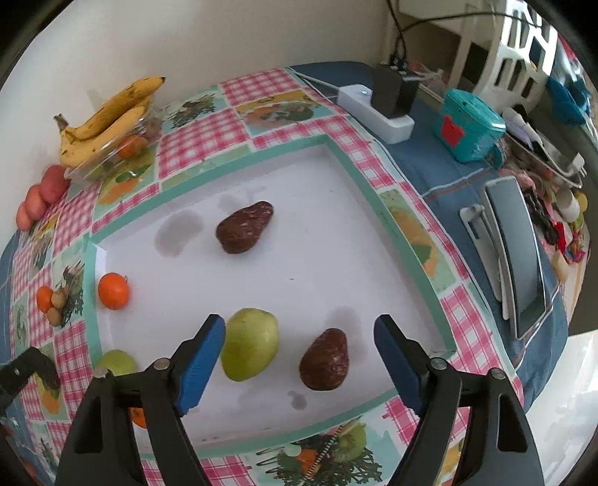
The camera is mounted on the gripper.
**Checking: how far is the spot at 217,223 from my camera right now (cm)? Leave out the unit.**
20.5

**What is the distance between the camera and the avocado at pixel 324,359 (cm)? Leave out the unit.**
13.1

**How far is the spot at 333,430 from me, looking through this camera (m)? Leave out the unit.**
0.136

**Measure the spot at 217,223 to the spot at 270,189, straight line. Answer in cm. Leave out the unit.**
6.1

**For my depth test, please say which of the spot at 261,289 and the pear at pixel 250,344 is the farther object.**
spot at 261,289

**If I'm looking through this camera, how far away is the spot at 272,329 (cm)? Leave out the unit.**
14.1

